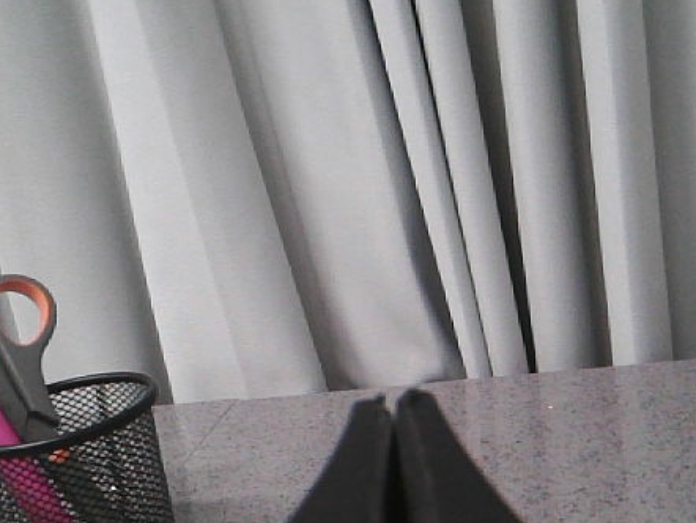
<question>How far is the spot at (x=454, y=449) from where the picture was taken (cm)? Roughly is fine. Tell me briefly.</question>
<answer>The range from the camera to the spot at (x=454, y=449) is 9 cm.</answer>
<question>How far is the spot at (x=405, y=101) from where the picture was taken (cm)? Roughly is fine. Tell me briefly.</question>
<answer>The range from the camera to the spot at (x=405, y=101) is 58 cm.</answer>
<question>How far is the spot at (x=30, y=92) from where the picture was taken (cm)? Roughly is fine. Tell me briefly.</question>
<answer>The range from the camera to the spot at (x=30, y=92) is 64 cm.</answer>
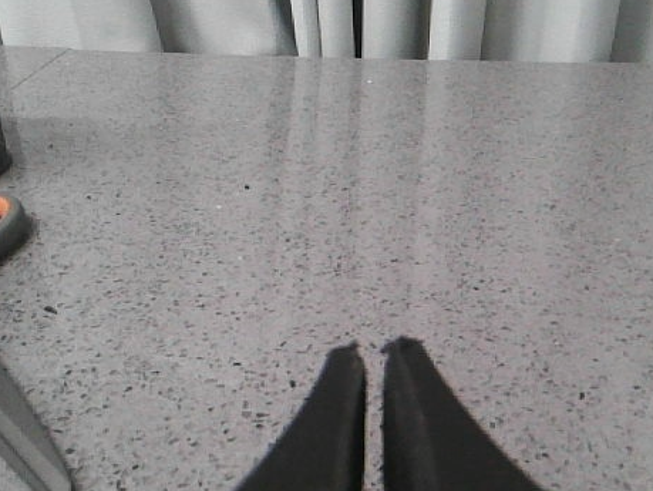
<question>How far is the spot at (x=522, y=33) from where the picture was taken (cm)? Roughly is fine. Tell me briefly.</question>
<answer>The range from the camera to the spot at (x=522, y=33) is 61 cm.</answer>
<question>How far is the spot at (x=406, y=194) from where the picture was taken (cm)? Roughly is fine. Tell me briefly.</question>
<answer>The range from the camera to the spot at (x=406, y=194) is 36 cm.</answer>
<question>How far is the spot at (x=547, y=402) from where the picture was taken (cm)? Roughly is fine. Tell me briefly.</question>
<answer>The range from the camera to the spot at (x=547, y=402) is 22 cm.</answer>
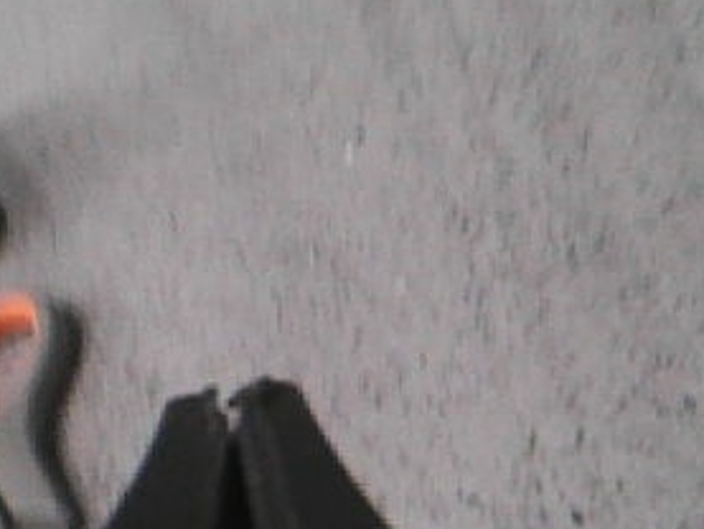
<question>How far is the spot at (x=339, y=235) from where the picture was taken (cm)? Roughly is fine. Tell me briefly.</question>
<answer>The range from the camera to the spot at (x=339, y=235) is 34 cm.</answer>
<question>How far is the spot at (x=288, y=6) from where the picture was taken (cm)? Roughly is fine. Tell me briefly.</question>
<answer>The range from the camera to the spot at (x=288, y=6) is 45 cm.</answer>
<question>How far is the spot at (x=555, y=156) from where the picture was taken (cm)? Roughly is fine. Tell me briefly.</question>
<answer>The range from the camera to the spot at (x=555, y=156) is 33 cm.</answer>
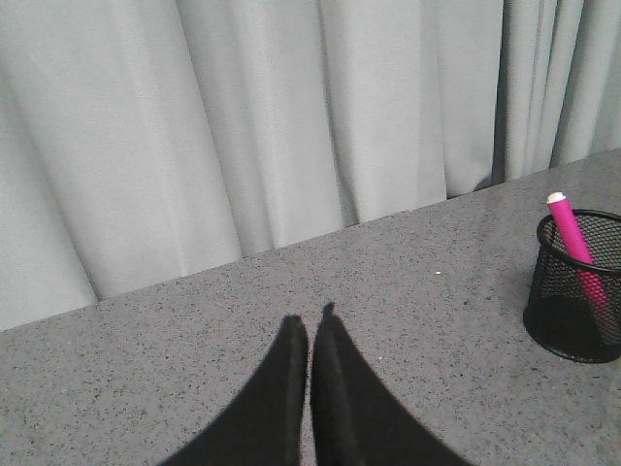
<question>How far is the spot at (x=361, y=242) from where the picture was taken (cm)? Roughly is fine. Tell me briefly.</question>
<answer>The range from the camera to the spot at (x=361, y=242) is 56 cm.</answer>
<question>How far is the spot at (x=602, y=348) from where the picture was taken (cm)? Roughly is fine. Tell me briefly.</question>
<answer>The range from the camera to the spot at (x=602, y=348) is 39 cm.</answer>
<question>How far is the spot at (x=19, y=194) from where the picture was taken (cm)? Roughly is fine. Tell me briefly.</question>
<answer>The range from the camera to the spot at (x=19, y=194) is 43 cm.</answer>
